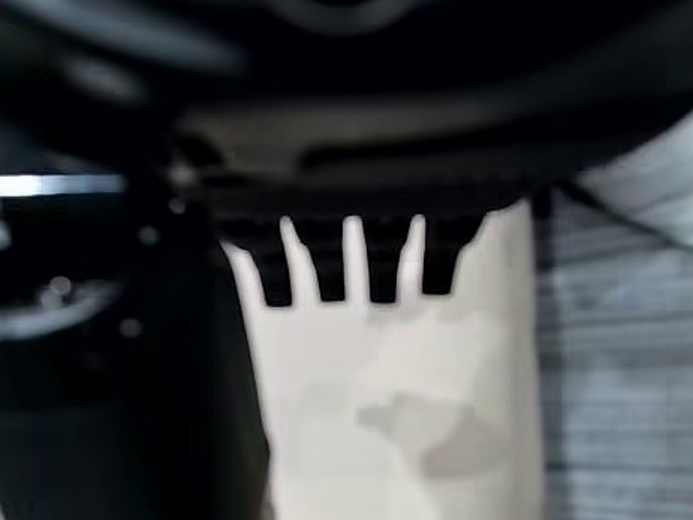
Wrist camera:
Say which is nearer to the lens: pixel <416, 183> or pixel <689, 493>.
Answer: Pixel <416, 183>
What depth would a depth sensor at the camera report for pixel <307, 177>?
Answer: ~73 mm
Is pixel <45, 72> in excess of 100 mm from the lens? True or false?
Answer: False
Can you see whether pixel <217, 198> or pixel <638, 394> is farther from the camera?
Answer: Pixel <638, 394>
How far is pixel <63, 409> from where the picture was taken?
Answer: ~69 mm
